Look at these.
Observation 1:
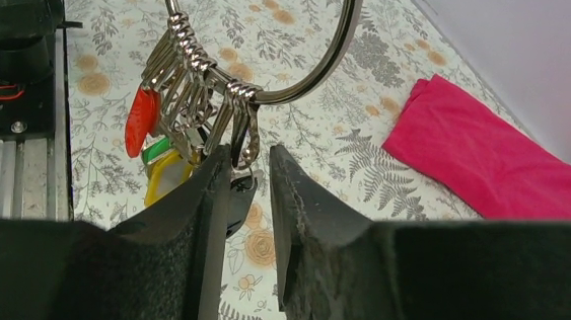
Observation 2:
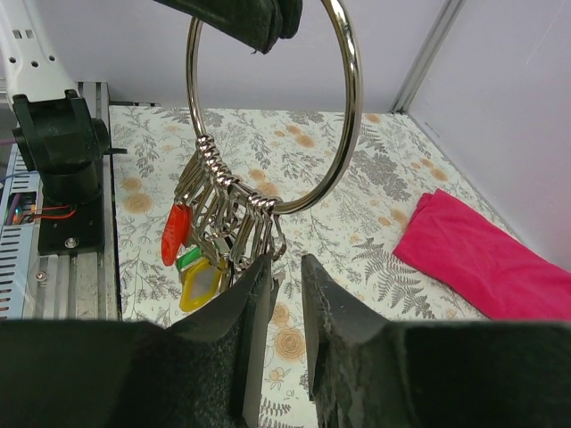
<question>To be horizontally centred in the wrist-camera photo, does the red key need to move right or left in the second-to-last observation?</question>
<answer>right</answer>
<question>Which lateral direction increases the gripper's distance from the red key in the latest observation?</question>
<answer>right</answer>
